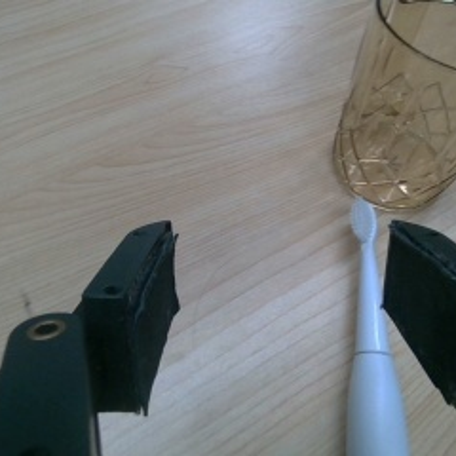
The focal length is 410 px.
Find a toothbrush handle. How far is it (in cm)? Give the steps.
Pixel: (375, 426)
Endpoints: (348, 403), (401, 403)
Size in pixels = 401 - 348 = 53 px
True size ~ 2.1 cm
Depth = focal length * true size / size in pixels = 410 * 2.1 / 53 = 16.2 cm
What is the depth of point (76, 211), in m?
0.23
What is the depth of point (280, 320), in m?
0.20
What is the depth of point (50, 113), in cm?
26.5
